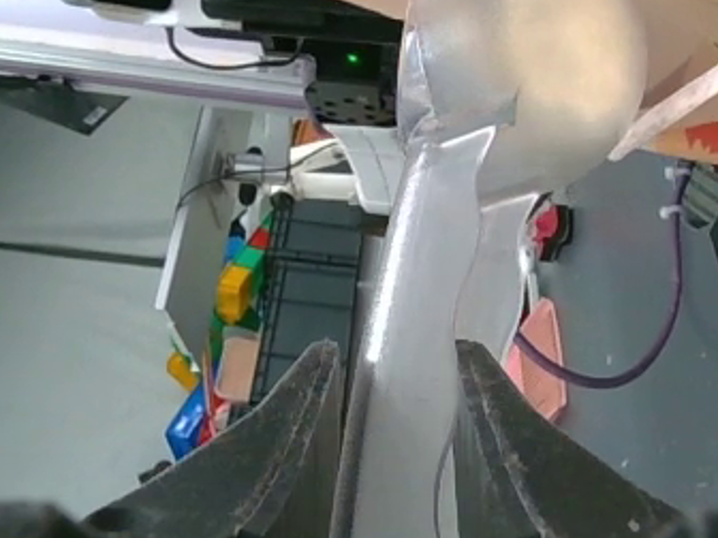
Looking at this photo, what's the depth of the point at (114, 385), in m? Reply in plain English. The scene depth at the point at (114, 385) is 3.04 m.
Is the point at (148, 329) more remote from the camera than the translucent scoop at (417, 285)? yes
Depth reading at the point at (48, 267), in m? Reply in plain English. The point at (48, 267) lies at roughly 3.32 m from the camera.
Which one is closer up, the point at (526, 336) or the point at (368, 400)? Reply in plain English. Comparing how far the point at (526, 336) and the point at (368, 400) are from the camera, the nearer is the point at (368, 400).
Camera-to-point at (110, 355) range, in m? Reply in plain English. In camera coordinates, the point at (110, 355) has a depth of 3.11 m.
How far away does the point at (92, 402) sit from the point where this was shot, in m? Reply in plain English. Seen from the camera, the point at (92, 402) lies at a depth of 2.99 m.
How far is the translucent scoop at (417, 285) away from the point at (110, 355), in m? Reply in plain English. From the translucent scoop at (417, 285) to the point at (110, 355) it is 3.11 m.
